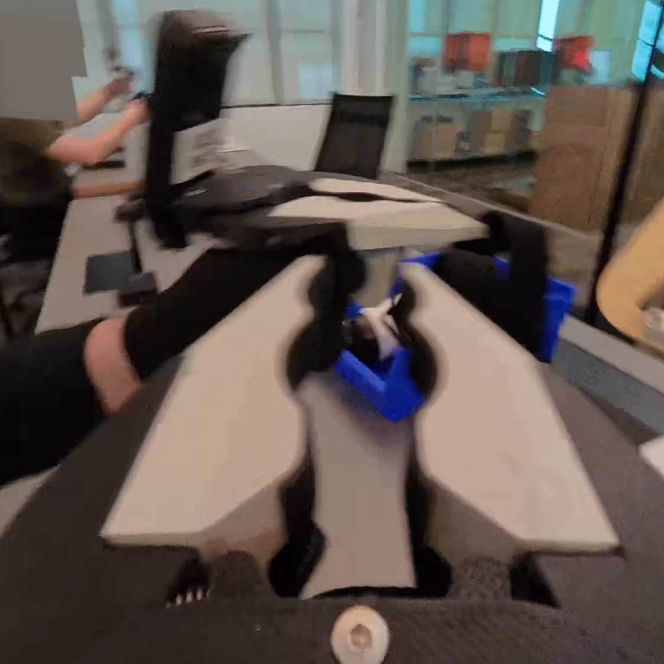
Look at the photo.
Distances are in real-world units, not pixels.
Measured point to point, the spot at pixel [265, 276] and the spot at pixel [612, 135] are 341.2 cm apart.
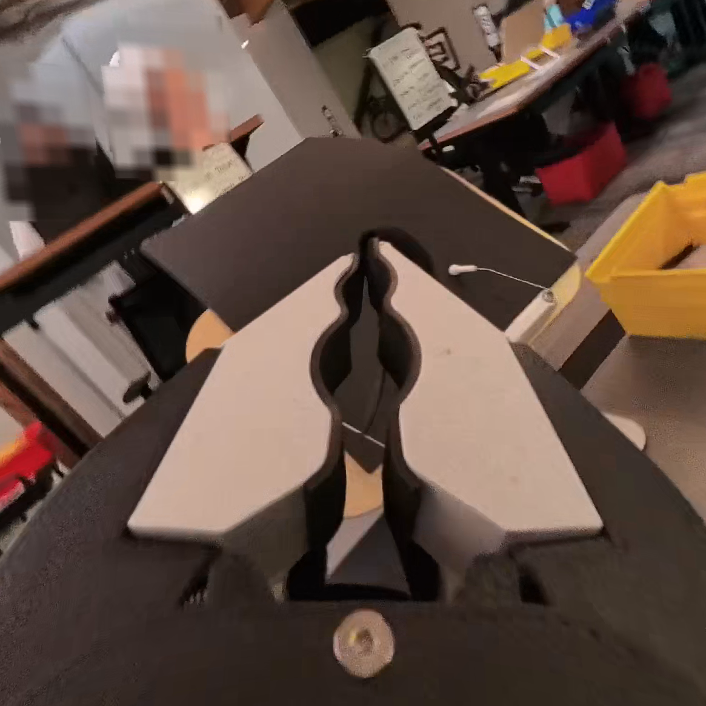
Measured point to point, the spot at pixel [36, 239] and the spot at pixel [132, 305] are 57.2 cm apart.
